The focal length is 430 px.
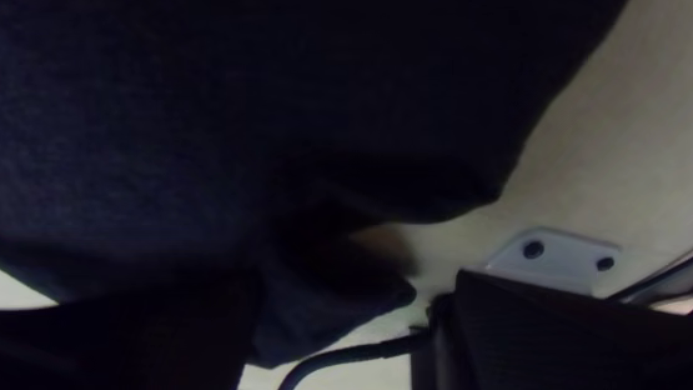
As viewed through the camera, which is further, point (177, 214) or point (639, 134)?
point (177, 214)

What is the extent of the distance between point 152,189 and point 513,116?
0.10m

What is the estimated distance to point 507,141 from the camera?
3.84 inches

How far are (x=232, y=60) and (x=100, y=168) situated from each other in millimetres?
59

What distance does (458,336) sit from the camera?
16.1 cm

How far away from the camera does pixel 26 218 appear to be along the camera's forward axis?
5.28 inches

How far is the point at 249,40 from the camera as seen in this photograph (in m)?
0.08

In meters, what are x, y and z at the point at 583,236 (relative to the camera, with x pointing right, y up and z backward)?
(0.084, -0.016, -0.137)

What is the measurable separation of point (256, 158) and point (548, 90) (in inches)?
2.85

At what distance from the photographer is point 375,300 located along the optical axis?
5.71 inches

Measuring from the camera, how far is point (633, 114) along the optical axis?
9.2 cm

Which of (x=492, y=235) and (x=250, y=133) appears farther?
(x=492, y=235)

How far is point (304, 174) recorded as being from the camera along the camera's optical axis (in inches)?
4.36

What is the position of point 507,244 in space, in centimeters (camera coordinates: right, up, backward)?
(5.5, -1.7, -14.0)

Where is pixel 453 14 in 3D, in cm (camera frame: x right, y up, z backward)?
(2.0, 3.4, -7.5)

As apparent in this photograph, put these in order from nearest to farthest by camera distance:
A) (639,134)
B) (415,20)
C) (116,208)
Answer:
(415,20) < (639,134) < (116,208)

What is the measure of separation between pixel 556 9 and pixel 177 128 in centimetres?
9.0

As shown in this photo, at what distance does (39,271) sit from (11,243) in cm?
2.1

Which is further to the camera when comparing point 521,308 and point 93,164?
point 93,164

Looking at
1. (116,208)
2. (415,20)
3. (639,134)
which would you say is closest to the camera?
(415,20)

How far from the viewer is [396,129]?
0.318 ft

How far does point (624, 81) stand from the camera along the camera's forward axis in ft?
0.28
